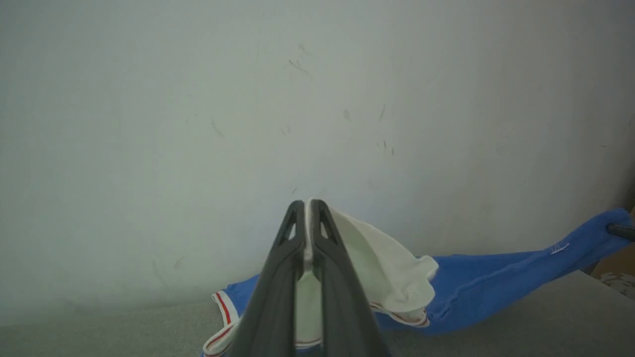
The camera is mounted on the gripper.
(1) How far would I have to move to get from the spot at pixel (364, 143) to the pale scuffed wall seen at (297, 99) in a straight line?
Solution: Somewhere around 140 mm.
(2) From the viewpoint of this shot, is the spot at pixel (169, 296) under 800 mm away? True or false?
Solution: True
(3) Work out how far the spot at pixel (356, 129) is from the spot at pixel (274, 56).
Solution: It comes to 173 mm.
(4) how far away is the pale scuffed wall seen at (297, 99) from the camera in this shot
Solution: 377 mm from the camera.
